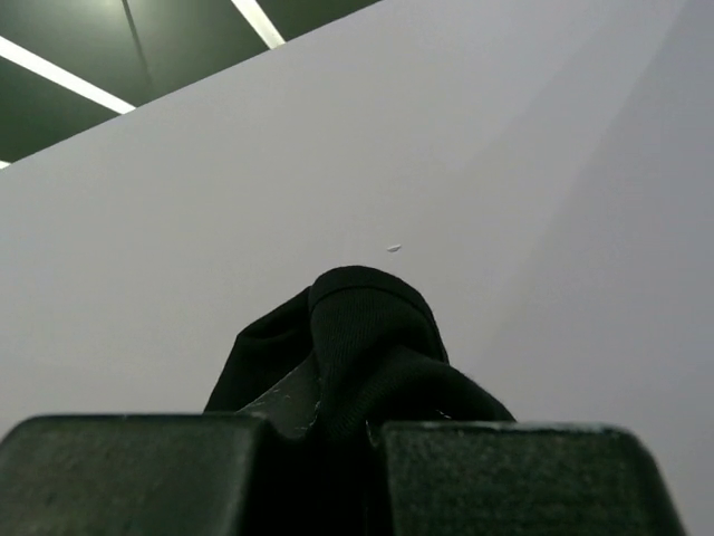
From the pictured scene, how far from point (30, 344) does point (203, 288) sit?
0.768ft

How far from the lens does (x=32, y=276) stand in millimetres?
505

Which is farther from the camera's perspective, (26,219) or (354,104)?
(26,219)

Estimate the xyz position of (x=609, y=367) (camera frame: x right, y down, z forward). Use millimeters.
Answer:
(229, 87, 392)

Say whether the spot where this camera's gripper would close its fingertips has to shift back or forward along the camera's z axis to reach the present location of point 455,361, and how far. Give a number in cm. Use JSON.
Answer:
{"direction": "forward", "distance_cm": 26.9}

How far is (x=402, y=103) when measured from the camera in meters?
0.419

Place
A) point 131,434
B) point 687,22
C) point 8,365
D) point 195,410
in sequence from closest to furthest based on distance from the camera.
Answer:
point 131,434
point 687,22
point 195,410
point 8,365

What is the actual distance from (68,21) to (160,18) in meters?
0.149

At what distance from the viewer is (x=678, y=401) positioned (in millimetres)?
383

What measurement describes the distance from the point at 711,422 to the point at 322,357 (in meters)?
0.438

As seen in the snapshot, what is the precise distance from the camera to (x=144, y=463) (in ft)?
0.104

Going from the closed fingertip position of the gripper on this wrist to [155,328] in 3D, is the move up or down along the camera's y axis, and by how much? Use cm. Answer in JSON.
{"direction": "down", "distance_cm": 4.2}

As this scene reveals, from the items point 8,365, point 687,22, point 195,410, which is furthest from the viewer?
point 8,365

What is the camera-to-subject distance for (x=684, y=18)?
1.213 feet

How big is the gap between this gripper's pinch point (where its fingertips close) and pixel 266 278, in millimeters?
315

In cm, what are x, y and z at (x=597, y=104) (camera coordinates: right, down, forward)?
(21.4, -14.9, 38.5)

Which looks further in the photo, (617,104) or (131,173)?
(131,173)

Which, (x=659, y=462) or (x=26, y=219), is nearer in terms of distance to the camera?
(x=659, y=462)

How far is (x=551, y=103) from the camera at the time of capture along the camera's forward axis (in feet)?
1.289

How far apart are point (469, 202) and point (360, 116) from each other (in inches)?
5.30

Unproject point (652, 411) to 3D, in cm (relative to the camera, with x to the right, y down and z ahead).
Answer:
(26.5, 12.5, 38.7)

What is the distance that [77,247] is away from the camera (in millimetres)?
492

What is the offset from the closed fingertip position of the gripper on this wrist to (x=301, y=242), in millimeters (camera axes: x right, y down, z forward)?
(-52, -49, 293)

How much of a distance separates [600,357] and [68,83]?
734 mm

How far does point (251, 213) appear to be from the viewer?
45.2 centimetres

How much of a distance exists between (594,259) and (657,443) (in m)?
0.175

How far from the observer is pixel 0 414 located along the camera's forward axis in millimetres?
517
